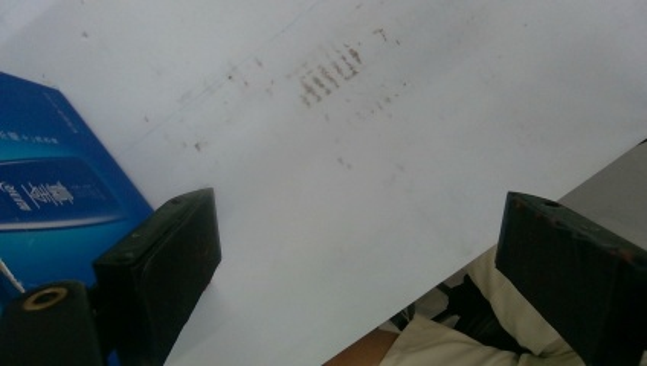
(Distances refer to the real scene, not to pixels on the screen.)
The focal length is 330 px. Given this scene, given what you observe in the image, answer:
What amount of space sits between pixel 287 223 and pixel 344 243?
6.0 centimetres

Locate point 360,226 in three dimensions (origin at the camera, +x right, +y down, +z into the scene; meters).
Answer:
(0.037, 0.043, 0.335)

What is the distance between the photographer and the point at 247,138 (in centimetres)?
33.0

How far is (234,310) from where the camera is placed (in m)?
0.333

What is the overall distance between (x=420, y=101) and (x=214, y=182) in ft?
0.726

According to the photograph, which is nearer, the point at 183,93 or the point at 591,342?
the point at 591,342

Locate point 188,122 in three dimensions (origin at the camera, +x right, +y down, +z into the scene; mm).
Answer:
(-134, -61, 328)

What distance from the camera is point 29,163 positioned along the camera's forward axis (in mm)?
228

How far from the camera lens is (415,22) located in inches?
12.95

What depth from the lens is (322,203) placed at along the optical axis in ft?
1.093

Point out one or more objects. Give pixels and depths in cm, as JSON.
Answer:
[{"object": "brown smudges", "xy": [328, 75], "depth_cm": 32.9}, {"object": "box", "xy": [52, 189], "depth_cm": 23.2}]

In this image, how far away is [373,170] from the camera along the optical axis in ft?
1.093

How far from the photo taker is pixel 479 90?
1.091 ft

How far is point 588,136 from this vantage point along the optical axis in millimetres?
336

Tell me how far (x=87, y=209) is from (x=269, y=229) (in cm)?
15.2

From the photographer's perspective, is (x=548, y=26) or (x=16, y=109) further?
(x=548, y=26)

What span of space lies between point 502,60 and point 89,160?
403 millimetres

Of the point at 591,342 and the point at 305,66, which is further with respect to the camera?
the point at 305,66
